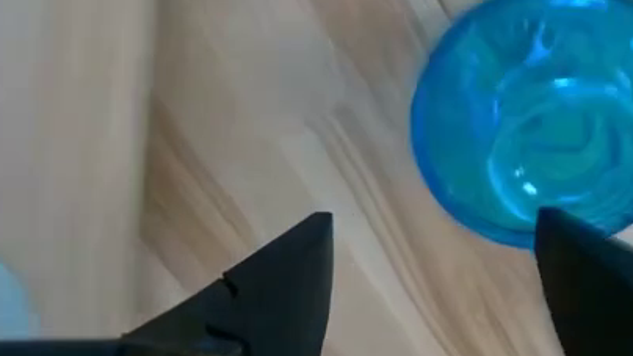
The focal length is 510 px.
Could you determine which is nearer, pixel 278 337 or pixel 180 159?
pixel 278 337

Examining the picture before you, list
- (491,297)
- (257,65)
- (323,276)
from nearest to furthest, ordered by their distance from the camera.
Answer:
1. (323,276)
2. (257,65)
3. (491,297)

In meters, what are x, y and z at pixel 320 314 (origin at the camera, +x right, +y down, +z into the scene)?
(0.001, 0.024, 0.094)

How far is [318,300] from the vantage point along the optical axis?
0.299ft

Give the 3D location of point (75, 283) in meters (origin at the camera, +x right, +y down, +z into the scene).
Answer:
(-0.095, 0.041, 0.220)

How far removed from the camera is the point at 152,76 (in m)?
0.224

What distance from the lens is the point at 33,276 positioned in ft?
0.733

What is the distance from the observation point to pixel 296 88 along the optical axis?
0.212 m

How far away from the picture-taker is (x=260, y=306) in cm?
6.7

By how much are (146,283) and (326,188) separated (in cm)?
11.1

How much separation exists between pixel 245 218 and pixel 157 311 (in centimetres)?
7.8

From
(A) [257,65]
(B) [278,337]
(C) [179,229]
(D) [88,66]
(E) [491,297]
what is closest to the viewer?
(B) [278,337]

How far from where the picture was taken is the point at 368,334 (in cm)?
25.8

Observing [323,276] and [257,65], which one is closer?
[323,276]

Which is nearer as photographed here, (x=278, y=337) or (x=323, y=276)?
(x=278, y=337)

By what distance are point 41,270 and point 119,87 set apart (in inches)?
3.54

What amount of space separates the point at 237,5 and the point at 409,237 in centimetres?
12.3

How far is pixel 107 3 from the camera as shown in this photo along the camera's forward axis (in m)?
0.167

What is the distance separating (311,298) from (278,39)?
0.143 meters

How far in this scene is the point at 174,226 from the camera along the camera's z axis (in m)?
0.255

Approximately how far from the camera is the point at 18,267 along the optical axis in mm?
223

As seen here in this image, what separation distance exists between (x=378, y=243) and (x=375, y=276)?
0.060 ft

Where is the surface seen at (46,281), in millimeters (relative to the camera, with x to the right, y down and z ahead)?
(-107, 41, 223)
